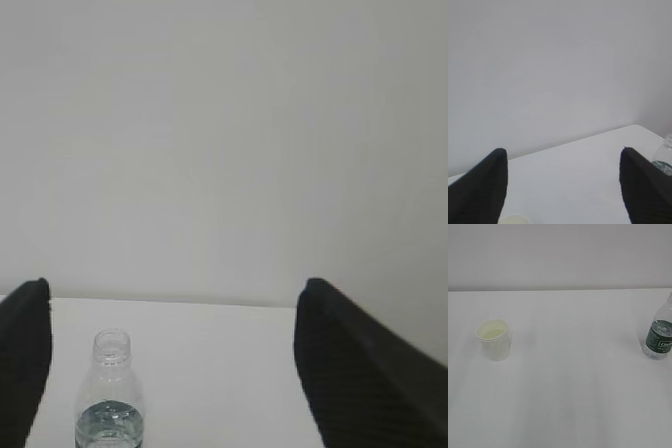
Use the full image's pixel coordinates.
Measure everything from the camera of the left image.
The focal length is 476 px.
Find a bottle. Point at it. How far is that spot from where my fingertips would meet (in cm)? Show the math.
Where the fingertips would meet: pixel (170, 297), depth: about 12.1 cm
Bottle: pixel (112, 390), depth: about 38.8 cm
Forward = object depth - fingertip depth = 38.8 - 12.1 = 26.7 cm
Right of the fingertips: about -5.0 cm
Down from the fingertips: about 13.1 cm
Straight-line distance = sqrt(forward^2 + right^2 + down^2) = sqrt(26.7^2 + (-5.0)^2 + 13.1^2) = 30.2 cm
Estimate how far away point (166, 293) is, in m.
0.740
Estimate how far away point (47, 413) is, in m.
0.529
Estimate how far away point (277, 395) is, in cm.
56.9
